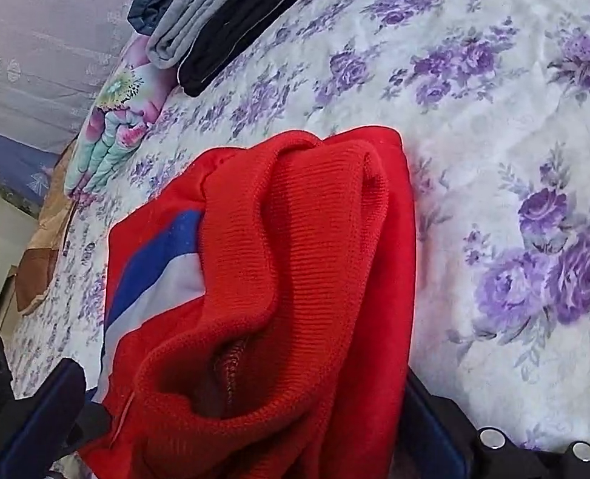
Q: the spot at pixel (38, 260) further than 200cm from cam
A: nope
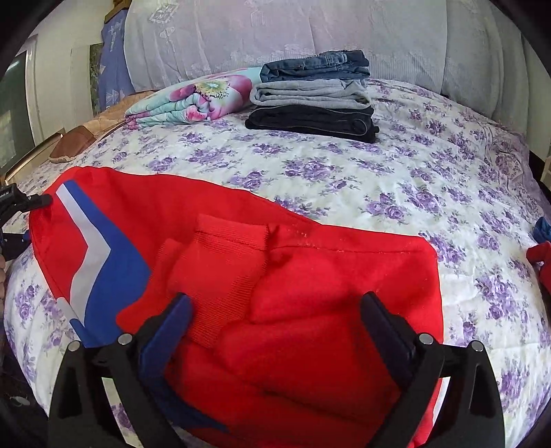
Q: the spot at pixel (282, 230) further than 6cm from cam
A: yep
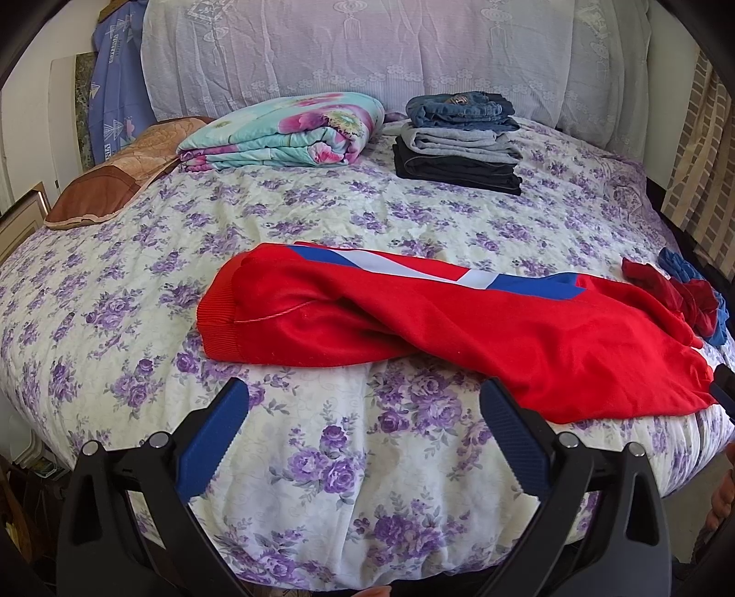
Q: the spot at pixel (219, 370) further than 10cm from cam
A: yep
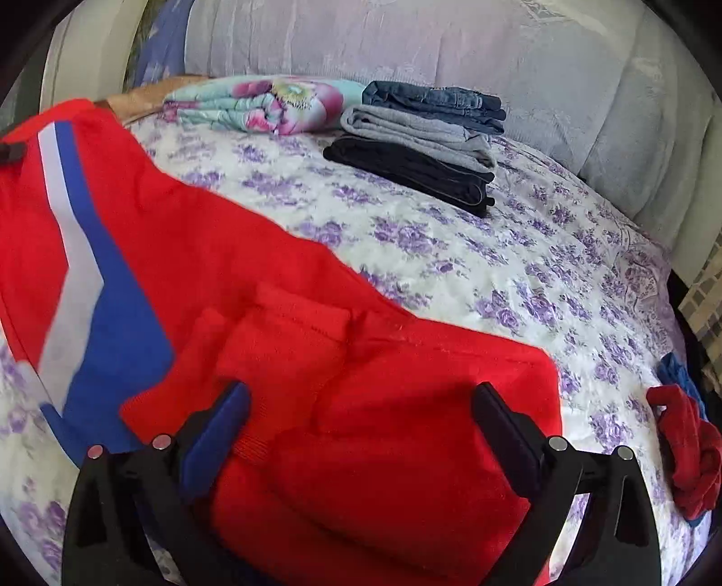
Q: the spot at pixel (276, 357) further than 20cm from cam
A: nope
